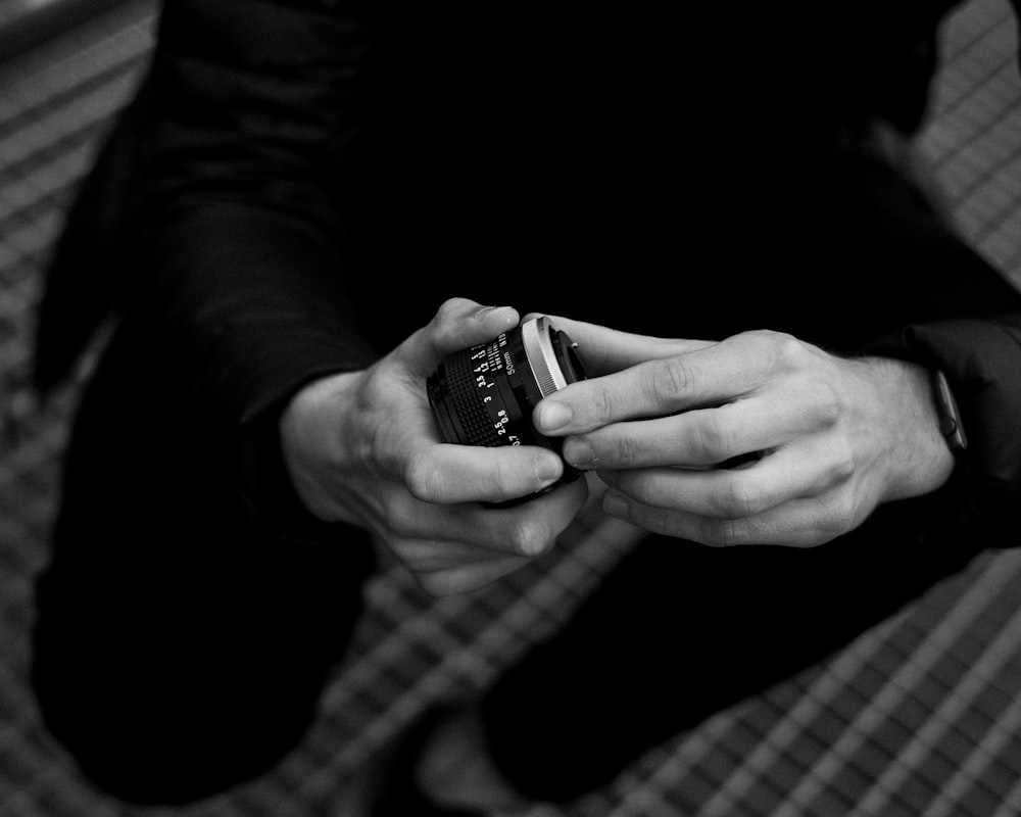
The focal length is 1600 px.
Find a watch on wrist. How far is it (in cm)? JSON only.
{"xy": [949, 415], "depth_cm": 69.3}
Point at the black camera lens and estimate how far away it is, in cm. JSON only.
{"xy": [503, 387], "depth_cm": 61.3}
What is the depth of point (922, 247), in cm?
84.4
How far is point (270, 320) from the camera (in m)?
0.741
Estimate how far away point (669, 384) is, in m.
0.612
